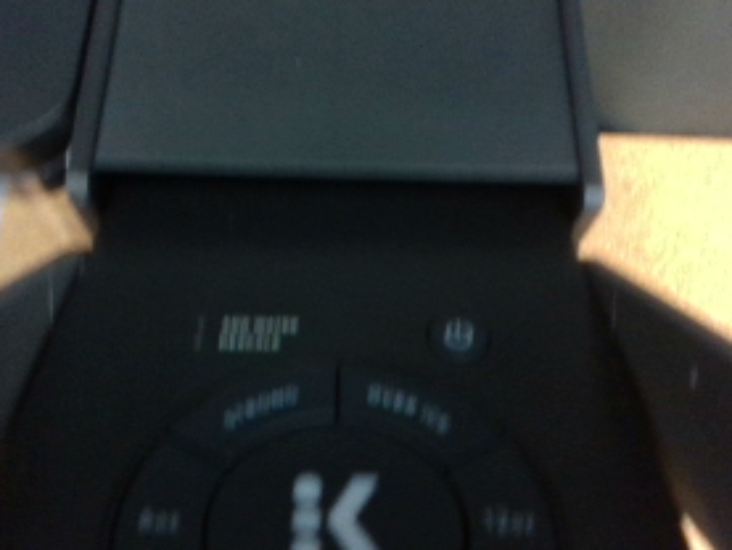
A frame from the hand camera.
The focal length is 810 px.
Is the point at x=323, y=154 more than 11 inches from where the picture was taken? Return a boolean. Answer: False
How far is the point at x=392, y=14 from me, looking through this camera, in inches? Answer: Close to 7.8 inches.
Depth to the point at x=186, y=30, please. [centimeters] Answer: 19.4 centimeters.
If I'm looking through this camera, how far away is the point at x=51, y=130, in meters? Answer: Roughly 0.185 meters from the viewpoint.
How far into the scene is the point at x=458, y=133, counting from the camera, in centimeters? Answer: Its depth is about 18.5 centimeters.
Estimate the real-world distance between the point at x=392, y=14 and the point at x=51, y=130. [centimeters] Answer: About 8.6 centimeters apart.
